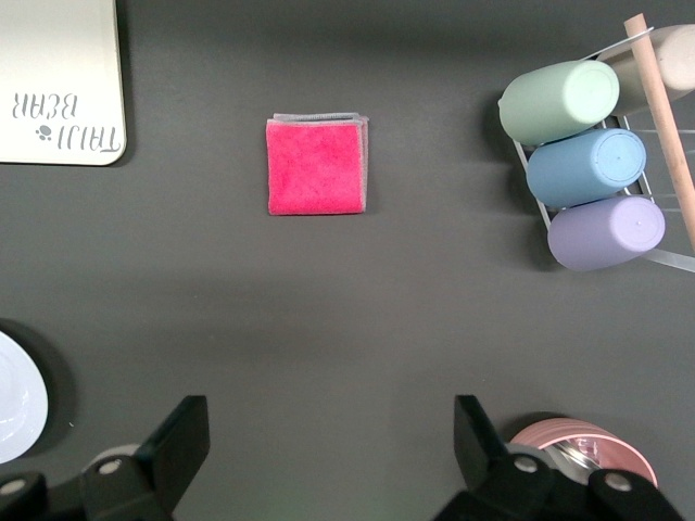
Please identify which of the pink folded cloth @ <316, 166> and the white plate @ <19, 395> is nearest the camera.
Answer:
the pink folded cloth
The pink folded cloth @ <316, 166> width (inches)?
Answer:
around 5 inches
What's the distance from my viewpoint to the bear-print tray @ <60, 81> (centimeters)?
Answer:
around 51 centimeters
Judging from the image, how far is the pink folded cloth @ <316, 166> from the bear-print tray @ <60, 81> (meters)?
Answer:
around 0.33 meters
